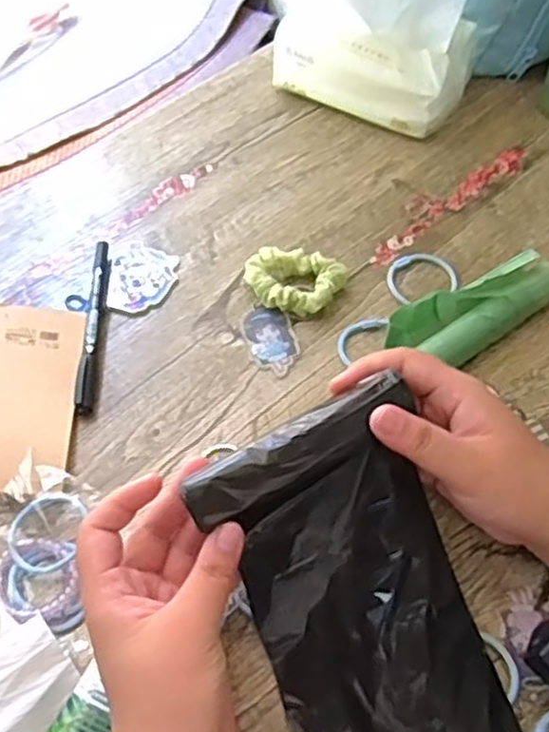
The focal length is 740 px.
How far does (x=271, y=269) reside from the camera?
1.743ft

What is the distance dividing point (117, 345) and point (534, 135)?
1.263 feet

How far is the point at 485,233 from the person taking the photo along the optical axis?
1.863 feet

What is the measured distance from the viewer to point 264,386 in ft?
1.632

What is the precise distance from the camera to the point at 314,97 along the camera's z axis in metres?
0.635

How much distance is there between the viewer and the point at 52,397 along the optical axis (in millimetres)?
481

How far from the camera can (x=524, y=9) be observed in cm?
60.8

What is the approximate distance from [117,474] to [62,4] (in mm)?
829

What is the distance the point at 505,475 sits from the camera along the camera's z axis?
14.87 inches

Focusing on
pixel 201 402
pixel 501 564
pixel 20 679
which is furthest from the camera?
pixel 201 402

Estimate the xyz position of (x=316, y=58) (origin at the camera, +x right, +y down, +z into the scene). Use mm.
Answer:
(33, -246, 604)

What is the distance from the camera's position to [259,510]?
1.210 ft

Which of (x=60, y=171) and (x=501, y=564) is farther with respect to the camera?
(x=60, y=171)

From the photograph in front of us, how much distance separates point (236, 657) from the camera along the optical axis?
0.403m

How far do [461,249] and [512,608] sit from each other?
26.5 centimetres

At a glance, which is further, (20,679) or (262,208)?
(262,208)

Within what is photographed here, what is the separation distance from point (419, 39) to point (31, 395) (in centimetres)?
40.7

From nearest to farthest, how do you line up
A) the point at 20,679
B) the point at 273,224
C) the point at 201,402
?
the point at 20,679
the point at 201,402
the point at 273,224

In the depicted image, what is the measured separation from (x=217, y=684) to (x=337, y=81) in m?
0.472

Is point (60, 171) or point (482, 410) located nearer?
point (482, 410)

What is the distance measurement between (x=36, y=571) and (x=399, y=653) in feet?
0.681

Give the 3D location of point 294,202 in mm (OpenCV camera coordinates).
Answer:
(16, -128, 588)

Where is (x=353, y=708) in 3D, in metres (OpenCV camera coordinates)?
(0.040, 0.174, 0.374)
